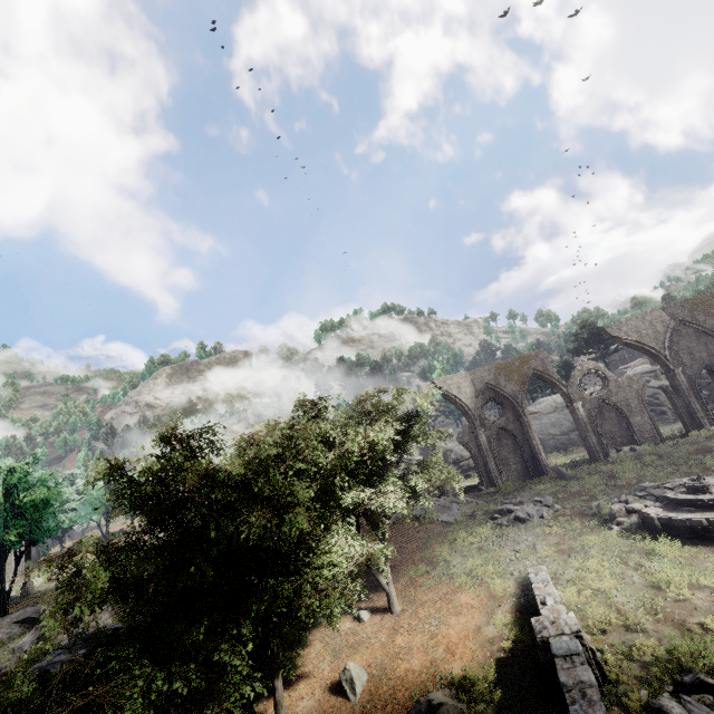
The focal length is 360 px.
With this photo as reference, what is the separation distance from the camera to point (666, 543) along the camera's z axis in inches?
573

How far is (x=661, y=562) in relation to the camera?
46.6 feet

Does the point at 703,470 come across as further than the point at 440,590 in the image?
Yes

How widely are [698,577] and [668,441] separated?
19.0m

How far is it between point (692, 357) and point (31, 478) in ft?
171

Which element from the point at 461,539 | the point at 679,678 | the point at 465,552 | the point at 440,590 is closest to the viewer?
the point at 679,678

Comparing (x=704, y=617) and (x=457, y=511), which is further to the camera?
(x=457, y=511)

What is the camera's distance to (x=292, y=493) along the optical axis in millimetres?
8953

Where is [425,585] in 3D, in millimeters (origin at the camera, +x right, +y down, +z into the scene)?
(3294, 10954, 17141)

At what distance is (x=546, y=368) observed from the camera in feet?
98.4

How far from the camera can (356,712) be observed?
11375mm

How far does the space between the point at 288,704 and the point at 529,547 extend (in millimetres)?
12480

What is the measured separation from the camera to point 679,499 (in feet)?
53.6

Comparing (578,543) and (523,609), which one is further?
(578,543)

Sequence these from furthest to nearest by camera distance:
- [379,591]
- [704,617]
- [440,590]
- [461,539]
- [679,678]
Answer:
[461,539]
[379,591]
[440,590]
[704,617]
[679,678]

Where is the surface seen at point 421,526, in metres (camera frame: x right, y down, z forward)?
(4.39, 11.58, 24.45)

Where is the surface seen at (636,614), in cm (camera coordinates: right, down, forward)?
(946, 871, 1209)

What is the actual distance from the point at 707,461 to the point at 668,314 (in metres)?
13.4

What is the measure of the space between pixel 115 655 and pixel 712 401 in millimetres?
52528

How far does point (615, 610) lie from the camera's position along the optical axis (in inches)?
492

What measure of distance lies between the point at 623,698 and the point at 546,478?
1938 centimetres

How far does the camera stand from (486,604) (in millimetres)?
14719

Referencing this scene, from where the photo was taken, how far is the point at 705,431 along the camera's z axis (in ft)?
85.1
